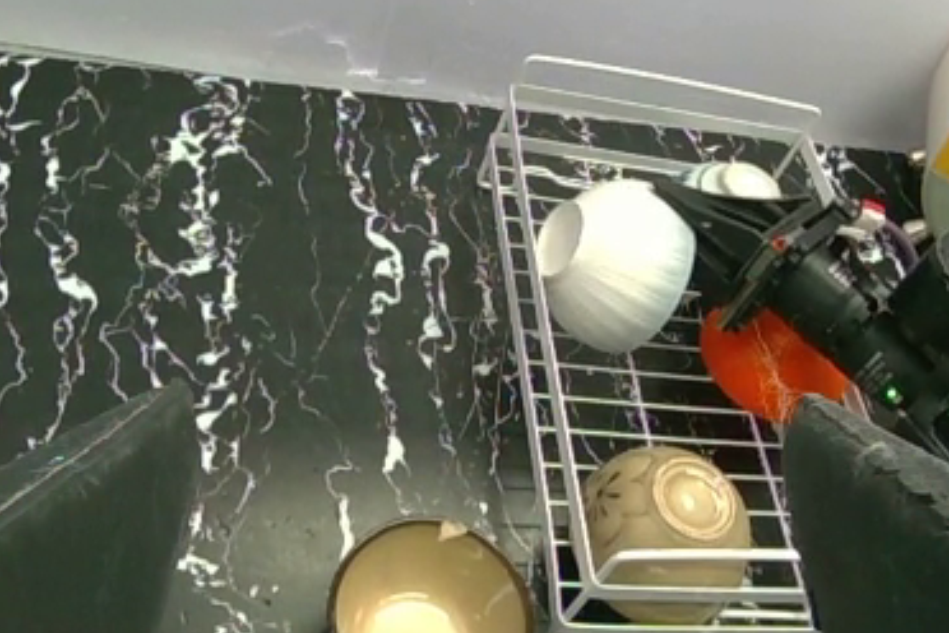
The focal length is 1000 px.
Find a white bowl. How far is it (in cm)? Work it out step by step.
Position in the image: (616, 251)
Edges: (555, 320), (669, 207)
Size in pixels = √((669 − 555)² + (320 − 207)²) = 161 px
Physical size ≈ 10.3 cm
Distance from the camera = focal length × physical size ÷ size in pixels = 1000 × 10.3 ÷ 161 = 64.0 cm
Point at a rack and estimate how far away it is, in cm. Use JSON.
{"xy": [582, 123], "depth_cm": 93.2}
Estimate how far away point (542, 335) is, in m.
0.647
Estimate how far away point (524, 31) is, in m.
0.874
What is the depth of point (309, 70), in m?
0.860
